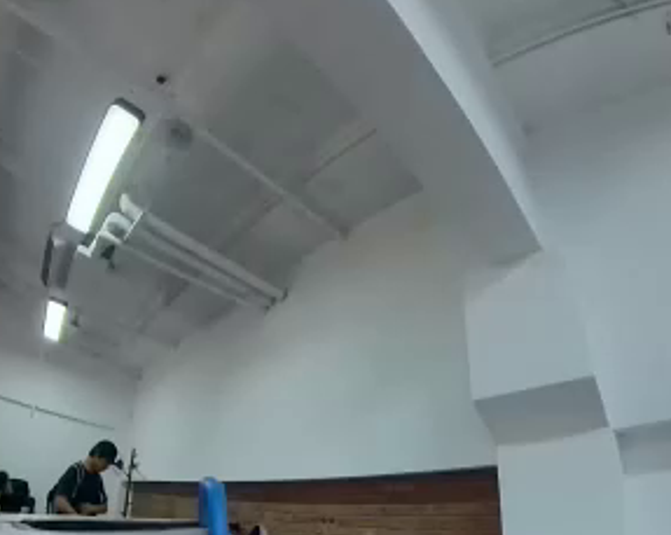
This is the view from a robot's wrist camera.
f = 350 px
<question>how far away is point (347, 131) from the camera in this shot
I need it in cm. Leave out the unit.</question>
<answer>210</answer>
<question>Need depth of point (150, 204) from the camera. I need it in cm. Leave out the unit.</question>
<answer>270</answer>
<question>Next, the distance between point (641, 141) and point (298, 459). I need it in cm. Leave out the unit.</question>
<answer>241</answer>
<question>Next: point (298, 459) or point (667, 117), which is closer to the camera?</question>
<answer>point (667, 117)</answer>
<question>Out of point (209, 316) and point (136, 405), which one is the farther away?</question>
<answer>point (136, 405)</answer>
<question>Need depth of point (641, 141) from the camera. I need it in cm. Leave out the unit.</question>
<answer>124</answer>
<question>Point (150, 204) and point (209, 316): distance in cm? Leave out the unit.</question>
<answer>155</answer>
